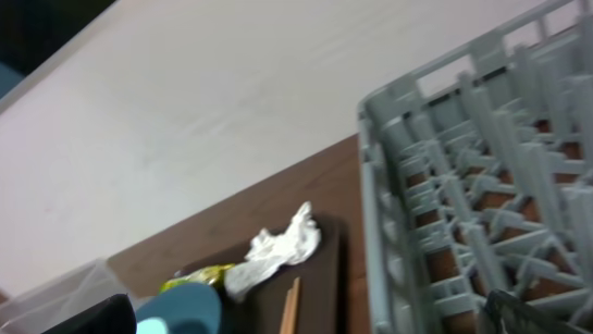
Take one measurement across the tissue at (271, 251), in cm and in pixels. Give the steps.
Physical size ≈ 12.0 cm
Endpoints: (224, 282), (315, 224)
Apparent size = √((315 - 224)² + (282 - 224)²) = 108 px
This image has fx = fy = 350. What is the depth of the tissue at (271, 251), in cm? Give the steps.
Distance from the camera = focal length · physical size / apparent size = 350 · 12.0 / 108 = 38.9 cm
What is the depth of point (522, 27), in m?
0.37
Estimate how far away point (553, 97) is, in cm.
31.0
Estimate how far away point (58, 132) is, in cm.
65.9
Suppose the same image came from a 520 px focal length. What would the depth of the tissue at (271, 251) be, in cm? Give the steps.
Distance from the camera = focal length · physical size / apparent size = 520 · 12.0 / 108 = 57.8 cm
